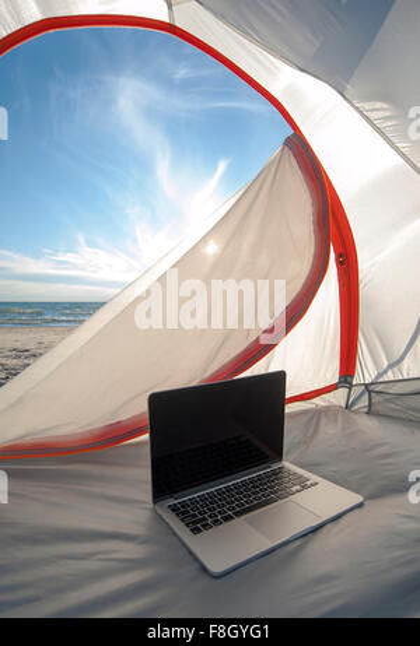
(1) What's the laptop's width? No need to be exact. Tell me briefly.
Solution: 28cm
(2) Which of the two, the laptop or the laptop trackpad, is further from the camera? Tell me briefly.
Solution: The laptop, it's more distant.
